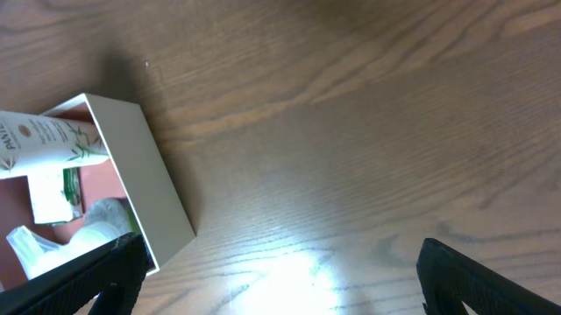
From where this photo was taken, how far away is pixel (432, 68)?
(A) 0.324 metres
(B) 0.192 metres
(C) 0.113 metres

(A)

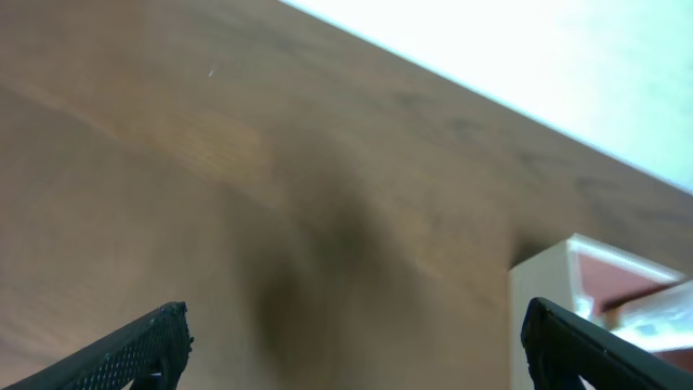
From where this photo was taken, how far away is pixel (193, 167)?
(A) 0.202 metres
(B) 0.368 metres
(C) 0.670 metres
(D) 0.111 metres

(B)

